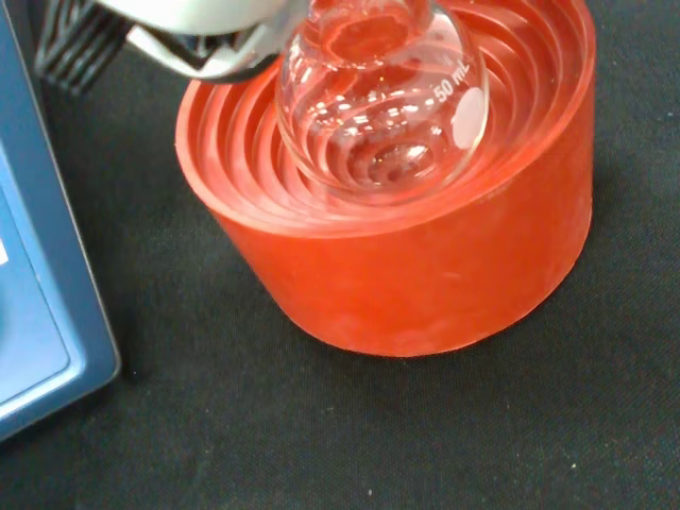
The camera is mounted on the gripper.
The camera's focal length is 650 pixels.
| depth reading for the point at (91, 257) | 207 mm. |
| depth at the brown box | No brown box visible. |
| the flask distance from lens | 145 mm. |
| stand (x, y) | (425, 276) |
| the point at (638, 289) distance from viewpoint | 153 mm. |
